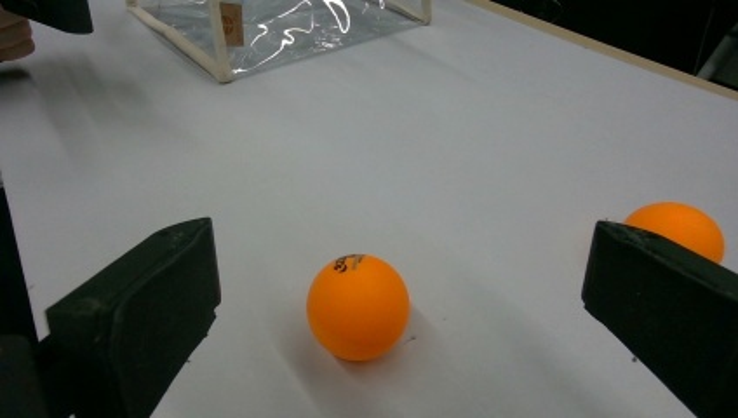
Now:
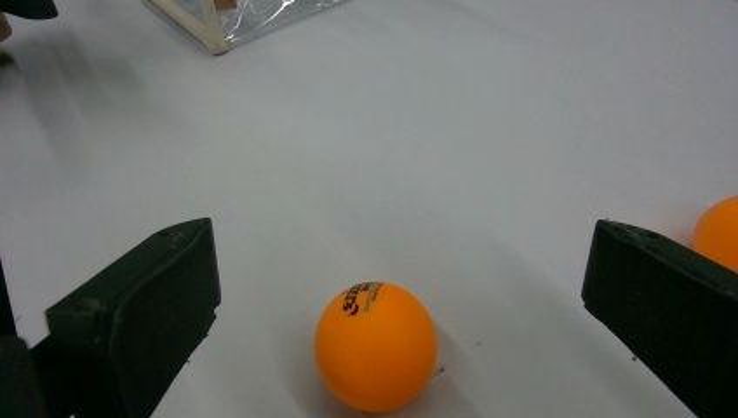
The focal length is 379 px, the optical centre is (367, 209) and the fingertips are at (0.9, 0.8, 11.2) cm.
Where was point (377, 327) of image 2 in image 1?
[362, 281]
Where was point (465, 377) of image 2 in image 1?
[432, 343]
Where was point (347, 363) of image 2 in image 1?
[335, 310]
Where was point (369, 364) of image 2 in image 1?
[354, 311]
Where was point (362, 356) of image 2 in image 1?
[349, 304]
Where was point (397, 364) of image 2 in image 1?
[377, 312]
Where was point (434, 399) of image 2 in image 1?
[405, 360]
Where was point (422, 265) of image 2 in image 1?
[397, 257]
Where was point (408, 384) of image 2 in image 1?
[384, 331]
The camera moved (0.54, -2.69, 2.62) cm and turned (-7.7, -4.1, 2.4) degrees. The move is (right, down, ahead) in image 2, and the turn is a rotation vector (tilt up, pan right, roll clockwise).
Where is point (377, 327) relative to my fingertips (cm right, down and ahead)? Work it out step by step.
In image 1: (362, 281)
Lens distortion: small
With the camera's turn undone = (362, 281) rotated by (7.7, 4.1, -2.4) degrees = (391, 229)
Parallax in y = 229 - 327 = -98 px
Pixels from centre = 229 - 209 = 20 px
Depth = (focal length * move down - pixels from centre * move ahead) / parallax = (379 * (-2.69) - 20 * 2.62) / (-98) = (-1019.51 - 52.4) / (-98) = -1071.91 / (-98) = 10.9 cm
Right of the camera = (x - centre x) * depth / focal length = (377 - 367) * 10.9 / 379 = 0.3 cm
Down from the camera = (y - centre y) * depth / focal length = (327 - 209) * 10.9 / 379 = 3.4 cm
Offset = (right, down, depth) - fingertips = (0.3, 3.4, 10.9) - (0.9, 0.8, 11.2) = (-0.6, 2.6, -0.3) cm
Would closing now pinch that exact spot? no
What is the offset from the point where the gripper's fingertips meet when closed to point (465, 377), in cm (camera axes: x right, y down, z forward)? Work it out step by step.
In image 1: (432, 343)
Lens distortion: small
With the camera's turn undone = (432, 343) rotated by (7.7, 4.1, -2.4) degrees = (462, 286)
Parallax in y = 286 - 377 = -91 px
Pixels from centre = 286 - 209 = 77 px
Depth = (focal length * move down - pixels from centre * move ahead) / parallax = (379 * (-2.69) - 77 * 2.62) / (-91) = (-1019.51 - 201.74) / (-91) = -1221.25 / (-91) = 13.4 cm
Right of the camera = (x - centre x) * depth / focal length = (465 - 367) * 13.4 / 379 = 3.5 cm
Down from the camera = (y - centre y) * depth / focal length = (377 - 209) * 13.4 / 379 = 5.9 cm
Offset = (right, down, depth) - fingertips = (3.5, 5.9, 13.4) - (0.9, 0.8, 11.2) = (2.6, 5.1, 2.2) cm
Would closing now pinch that exact spot? no
